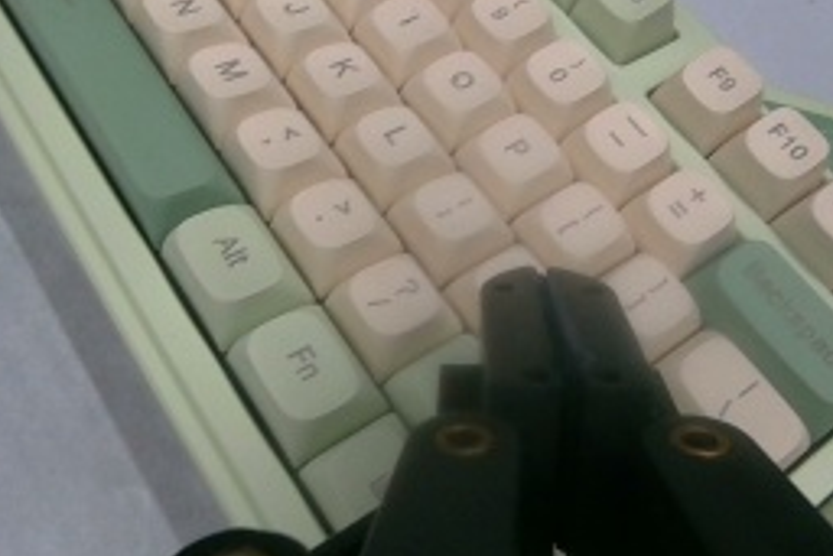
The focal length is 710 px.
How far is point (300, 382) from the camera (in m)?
0.110
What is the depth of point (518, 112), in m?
0.146
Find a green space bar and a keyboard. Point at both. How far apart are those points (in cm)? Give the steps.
Green space bar: at (151, 147), depth ≈ 12.5 cm
Keyboard: at (343, 115), depth ≈ 13.6 cm
Offset across the image ≈ 3.3 cm
Depth offset = 13.6 − 12.5 = 1.1 cm
Distance = √(offset across the image² + depth offset²) = √(3.3² + 1.1²) = 3.5 cm
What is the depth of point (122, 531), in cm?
12.1
